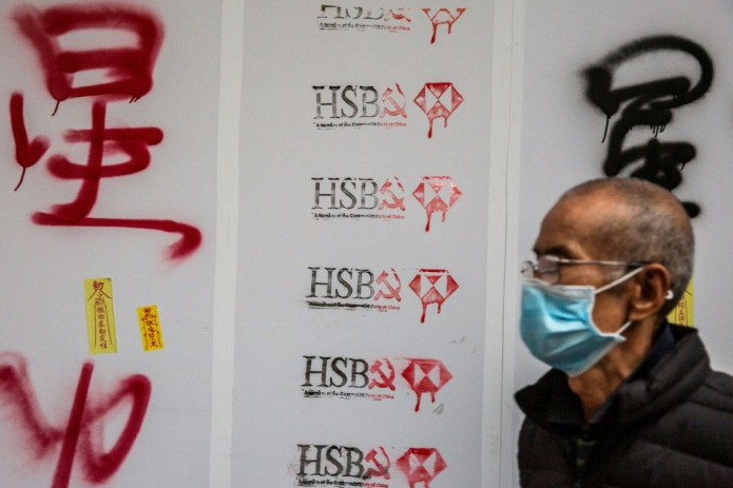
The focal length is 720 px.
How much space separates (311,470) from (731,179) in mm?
1614

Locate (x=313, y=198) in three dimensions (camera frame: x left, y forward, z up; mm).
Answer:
(172, 2344, 148)

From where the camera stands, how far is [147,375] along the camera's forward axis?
2.39 metres

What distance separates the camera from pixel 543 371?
2.26 m

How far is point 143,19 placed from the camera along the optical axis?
2424mm

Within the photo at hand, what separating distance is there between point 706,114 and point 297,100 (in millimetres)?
1292

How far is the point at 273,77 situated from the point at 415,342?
98cm

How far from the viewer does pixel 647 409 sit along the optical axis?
1.55 meters

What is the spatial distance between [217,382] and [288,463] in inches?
13.8

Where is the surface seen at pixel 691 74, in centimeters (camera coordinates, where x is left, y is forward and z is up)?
(-102, 225, 53)

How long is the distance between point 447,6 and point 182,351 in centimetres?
142

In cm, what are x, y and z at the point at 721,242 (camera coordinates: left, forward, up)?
(-110, 223, 0)

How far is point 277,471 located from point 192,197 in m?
0.94

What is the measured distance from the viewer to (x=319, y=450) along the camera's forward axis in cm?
232

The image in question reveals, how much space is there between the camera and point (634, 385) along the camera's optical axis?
5.14ft

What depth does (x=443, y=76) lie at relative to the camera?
2.31 m

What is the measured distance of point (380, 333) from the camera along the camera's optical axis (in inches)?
91.1

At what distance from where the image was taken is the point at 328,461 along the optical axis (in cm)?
232
